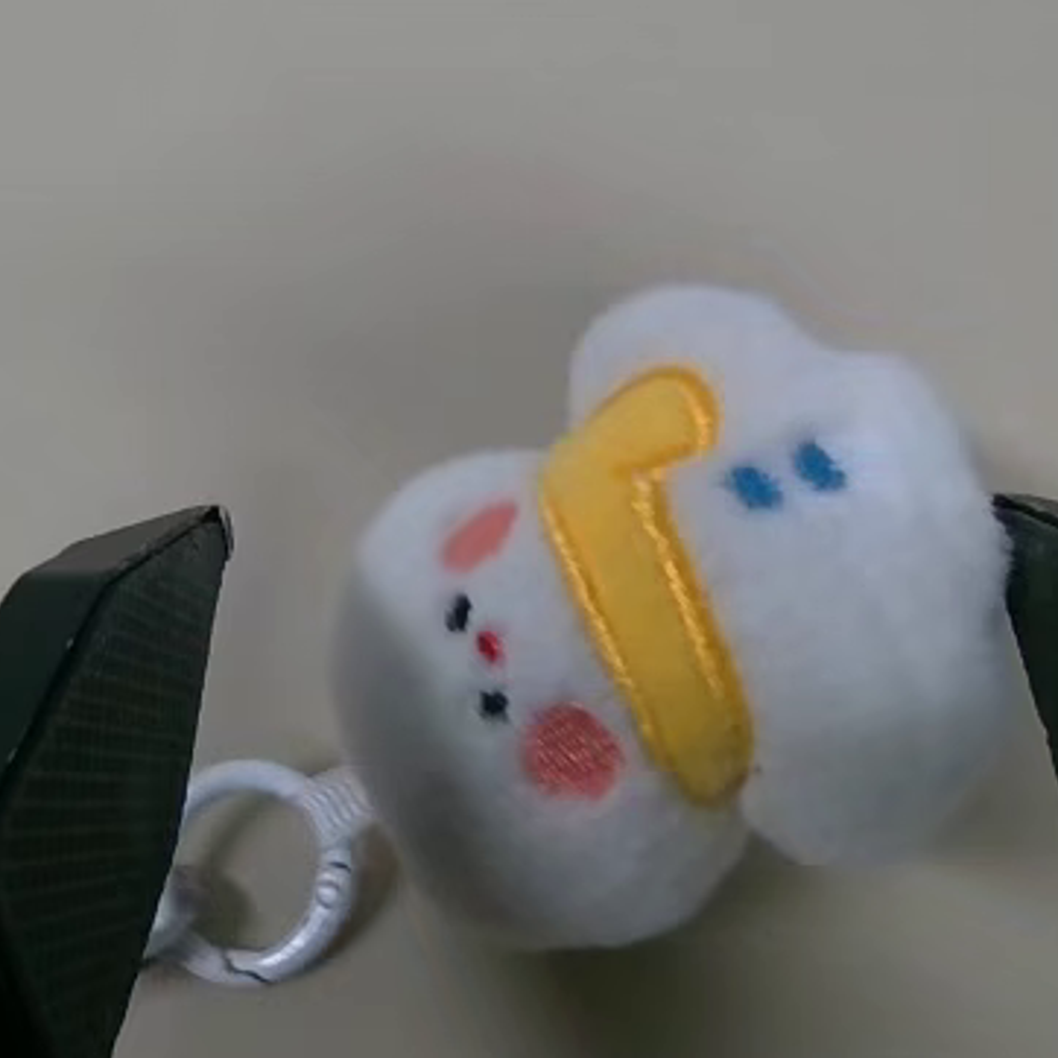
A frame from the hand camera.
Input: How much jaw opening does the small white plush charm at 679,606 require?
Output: 60 millimetres.
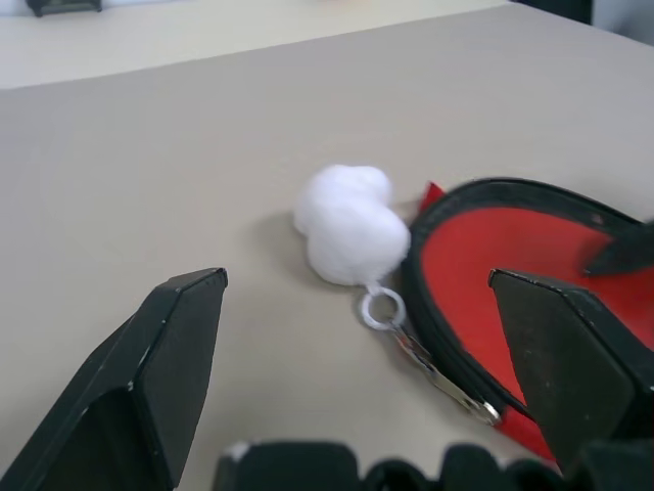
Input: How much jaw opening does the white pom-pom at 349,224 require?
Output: 44 millimetres.
